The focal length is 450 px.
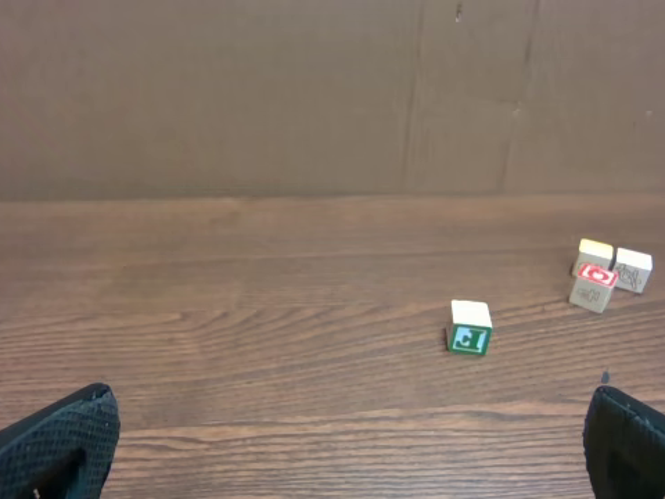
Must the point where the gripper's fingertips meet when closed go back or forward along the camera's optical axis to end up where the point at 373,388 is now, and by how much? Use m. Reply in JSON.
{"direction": "forward", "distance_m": 0.224}

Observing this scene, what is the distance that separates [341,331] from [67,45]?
0.463 m

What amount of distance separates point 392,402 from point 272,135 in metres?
0.393

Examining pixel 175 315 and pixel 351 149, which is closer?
pixel 175 315

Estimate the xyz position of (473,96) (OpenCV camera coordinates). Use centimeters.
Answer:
(18.2, -19.8, 57.5)

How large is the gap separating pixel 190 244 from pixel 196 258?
3.3cm

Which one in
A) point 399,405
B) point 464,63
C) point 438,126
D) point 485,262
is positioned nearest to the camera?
point 399,405

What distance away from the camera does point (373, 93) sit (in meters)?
0.566

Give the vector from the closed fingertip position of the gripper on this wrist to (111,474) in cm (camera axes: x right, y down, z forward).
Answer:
(-4.5, 1.0, -0.8)

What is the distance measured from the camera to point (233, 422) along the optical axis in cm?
29.3

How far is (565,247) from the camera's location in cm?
50.2

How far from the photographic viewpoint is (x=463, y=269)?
46.0 cm

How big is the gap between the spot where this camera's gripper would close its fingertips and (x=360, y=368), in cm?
24.8

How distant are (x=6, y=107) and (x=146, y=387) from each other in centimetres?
44.8

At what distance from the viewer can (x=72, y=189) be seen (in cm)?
60.7

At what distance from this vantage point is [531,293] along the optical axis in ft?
1.393

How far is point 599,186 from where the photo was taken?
646 mm

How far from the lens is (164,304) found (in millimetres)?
400

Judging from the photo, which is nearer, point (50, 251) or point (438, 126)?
point (50, 251)

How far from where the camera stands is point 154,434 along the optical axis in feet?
0.930

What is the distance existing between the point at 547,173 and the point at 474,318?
1.268 feet

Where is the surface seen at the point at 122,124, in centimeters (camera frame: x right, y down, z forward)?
(-26.3, -15.7, 57.0)

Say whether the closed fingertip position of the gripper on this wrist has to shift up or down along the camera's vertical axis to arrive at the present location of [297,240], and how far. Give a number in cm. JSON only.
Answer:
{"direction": "up", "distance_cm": 4.4}

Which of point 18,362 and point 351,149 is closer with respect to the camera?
point 18,362

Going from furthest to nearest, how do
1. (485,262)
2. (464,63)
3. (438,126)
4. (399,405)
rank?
(438,126) → (464,63) → (485,262) → (399,405)

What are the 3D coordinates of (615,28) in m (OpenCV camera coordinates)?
(0.354, -0.276, 0.547)

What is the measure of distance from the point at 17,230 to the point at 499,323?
0.524 m
